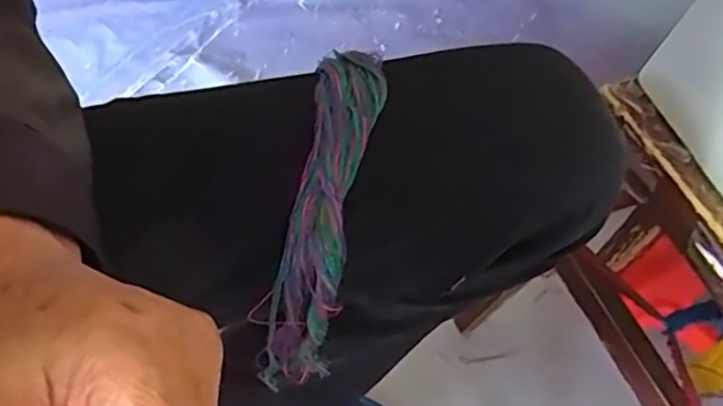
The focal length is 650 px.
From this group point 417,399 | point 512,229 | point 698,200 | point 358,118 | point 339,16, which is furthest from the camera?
point 339,16

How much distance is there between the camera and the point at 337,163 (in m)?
0.319

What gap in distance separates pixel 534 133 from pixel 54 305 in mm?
264

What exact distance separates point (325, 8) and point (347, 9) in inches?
1.49

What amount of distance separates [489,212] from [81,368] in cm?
25.0

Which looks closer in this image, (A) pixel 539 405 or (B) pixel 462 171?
(B) pixel 462 171

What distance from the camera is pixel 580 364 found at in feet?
2.696

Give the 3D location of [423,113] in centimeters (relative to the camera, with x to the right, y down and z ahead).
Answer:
(3.4, -5.0, 37.2)

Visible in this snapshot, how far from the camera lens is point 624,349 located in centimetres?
54.9

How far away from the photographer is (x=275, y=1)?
1.093 m

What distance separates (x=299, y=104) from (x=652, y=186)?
0.257m

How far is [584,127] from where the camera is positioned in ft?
1.142

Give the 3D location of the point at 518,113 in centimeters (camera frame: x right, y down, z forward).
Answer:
(8.4, -4.8, 36.0)

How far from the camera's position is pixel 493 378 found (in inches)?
31.43

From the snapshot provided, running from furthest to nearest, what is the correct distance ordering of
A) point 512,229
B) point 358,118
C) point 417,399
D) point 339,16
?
1. point 339,16
2. point 417,399
3. point 512,229
4. point 358,118

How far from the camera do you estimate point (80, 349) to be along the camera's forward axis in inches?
6.47

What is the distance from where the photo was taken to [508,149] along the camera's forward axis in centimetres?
36.3

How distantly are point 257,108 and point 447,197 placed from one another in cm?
12.0

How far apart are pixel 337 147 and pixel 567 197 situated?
12.5cm

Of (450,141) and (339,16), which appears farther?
(339,16)

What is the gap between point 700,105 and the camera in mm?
445

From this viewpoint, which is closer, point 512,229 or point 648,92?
point 512,229

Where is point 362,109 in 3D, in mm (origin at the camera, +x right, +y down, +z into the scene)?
(0, -46, 324)
